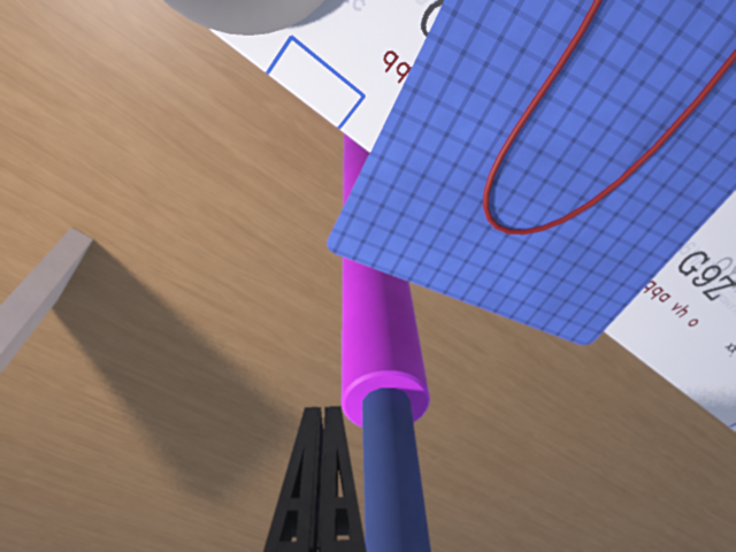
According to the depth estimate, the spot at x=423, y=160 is 15.4 inches from the camera.
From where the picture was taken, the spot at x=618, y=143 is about 15.3 inches away.
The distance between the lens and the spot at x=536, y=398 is 76.3 inches.
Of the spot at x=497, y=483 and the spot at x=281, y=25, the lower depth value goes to the spot at x=281, y=25.
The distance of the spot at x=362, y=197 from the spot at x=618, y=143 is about 7.9 inches.
